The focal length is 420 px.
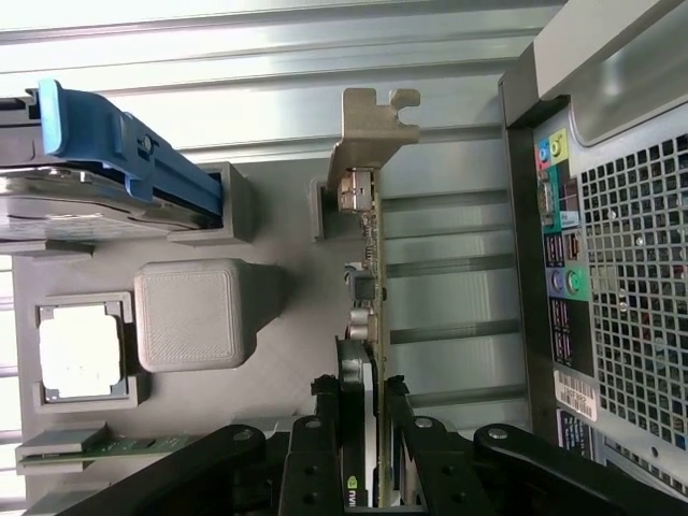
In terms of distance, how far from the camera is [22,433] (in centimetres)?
24.7

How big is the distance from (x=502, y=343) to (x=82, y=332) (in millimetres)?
240

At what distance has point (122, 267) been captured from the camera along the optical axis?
0.246m

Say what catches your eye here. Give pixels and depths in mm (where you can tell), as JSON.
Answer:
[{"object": "silver end bracket", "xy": [371, 129], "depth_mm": 121}, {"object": "gpu", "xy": [371, 285]}]

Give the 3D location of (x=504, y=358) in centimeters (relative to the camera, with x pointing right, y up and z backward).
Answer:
(9.7, -5.7, -25.3)

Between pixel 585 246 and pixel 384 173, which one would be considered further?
pixel 384 173

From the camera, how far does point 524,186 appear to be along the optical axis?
23.5 cm

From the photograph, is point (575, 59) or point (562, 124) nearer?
point (575, 59)

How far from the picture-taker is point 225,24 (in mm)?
255

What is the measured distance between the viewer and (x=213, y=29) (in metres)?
0.255

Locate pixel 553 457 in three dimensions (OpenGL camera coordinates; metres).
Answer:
(0.044, -0.041, -0.088)

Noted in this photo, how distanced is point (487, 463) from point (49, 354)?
9.30 inches

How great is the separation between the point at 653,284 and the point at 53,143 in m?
0.194

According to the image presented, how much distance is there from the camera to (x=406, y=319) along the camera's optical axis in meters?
0.255

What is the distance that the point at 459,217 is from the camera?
0.254 m

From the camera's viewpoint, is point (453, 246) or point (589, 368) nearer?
point (589, 368)

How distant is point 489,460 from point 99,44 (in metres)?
0.302

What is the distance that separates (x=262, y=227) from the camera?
0.248 m
